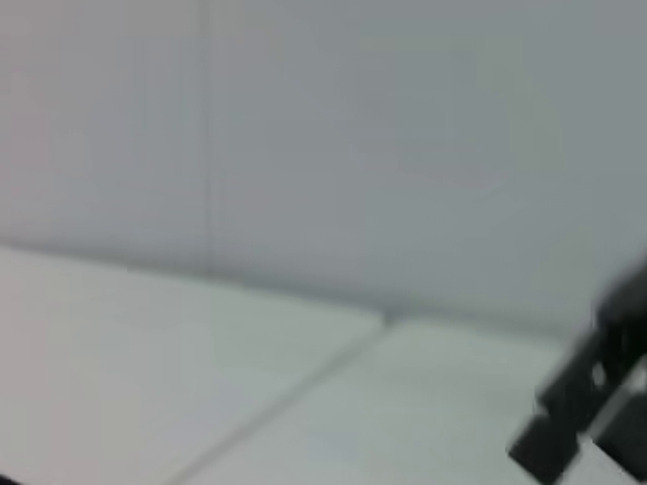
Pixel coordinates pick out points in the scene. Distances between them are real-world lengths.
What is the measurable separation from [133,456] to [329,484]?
113 millimetres

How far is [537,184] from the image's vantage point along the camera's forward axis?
79.3 centimetres

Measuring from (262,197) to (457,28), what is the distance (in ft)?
0.694

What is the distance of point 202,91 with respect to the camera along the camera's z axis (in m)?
0.884

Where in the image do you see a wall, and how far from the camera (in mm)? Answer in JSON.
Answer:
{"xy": [326, 39], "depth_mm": 828}

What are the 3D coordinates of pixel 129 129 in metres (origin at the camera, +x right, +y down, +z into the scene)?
(-0.160, -0.093, 0.921)

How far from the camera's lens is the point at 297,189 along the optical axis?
875mm

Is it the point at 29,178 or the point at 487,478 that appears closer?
the point at 487,478

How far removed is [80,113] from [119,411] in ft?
1.102

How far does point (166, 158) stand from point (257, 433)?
319 millimetres

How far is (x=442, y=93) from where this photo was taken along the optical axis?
804mm

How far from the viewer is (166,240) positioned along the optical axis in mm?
937

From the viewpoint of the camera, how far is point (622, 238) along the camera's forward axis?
0.778 metres

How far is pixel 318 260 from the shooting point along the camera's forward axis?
88.3cm

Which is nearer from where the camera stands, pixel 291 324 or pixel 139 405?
pixel 139 405

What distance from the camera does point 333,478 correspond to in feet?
2.029

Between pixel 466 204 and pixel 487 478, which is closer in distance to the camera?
pixel 487 478

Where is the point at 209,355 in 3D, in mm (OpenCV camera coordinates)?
(-81, 81, 792)
